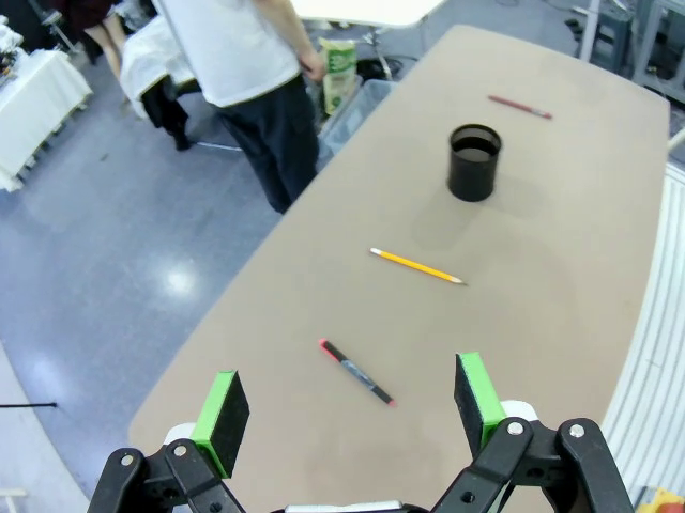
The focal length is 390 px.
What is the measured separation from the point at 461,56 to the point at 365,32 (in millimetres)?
2163

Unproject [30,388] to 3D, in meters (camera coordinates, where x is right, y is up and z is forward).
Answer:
(-1.888, -0.729, 1.688)

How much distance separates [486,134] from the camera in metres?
0.562

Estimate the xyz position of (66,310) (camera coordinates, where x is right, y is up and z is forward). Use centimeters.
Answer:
(-166.7, -26.1, 189.1)

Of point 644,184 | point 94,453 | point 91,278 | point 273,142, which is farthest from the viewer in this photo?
point 91,278

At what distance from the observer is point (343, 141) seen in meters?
1.873

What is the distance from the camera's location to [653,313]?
0.580 meters

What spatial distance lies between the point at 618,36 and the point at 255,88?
225.0 cm

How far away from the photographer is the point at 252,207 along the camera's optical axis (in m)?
1.929

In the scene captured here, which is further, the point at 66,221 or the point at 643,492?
the point at 66,221

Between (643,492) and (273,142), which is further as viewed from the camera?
(273,142)

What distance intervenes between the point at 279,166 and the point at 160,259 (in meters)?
0.972

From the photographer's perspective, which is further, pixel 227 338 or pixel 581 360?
pixel 227 338

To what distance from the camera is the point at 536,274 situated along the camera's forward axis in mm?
534

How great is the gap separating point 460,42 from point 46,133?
3801 millimetres

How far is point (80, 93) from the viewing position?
2960 mm

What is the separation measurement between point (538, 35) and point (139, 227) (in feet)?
9.735

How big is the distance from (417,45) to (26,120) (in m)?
3.478

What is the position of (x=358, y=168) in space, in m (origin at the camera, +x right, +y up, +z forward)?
(0.022, 0.179, 0.688)

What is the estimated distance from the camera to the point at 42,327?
187.6cm

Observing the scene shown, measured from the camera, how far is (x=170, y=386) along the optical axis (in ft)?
1.835

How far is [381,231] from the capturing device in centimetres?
61.7

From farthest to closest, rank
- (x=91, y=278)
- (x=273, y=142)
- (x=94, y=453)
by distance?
(x=91, y=278)
(x=94, y=453)
(x=273, y=142)
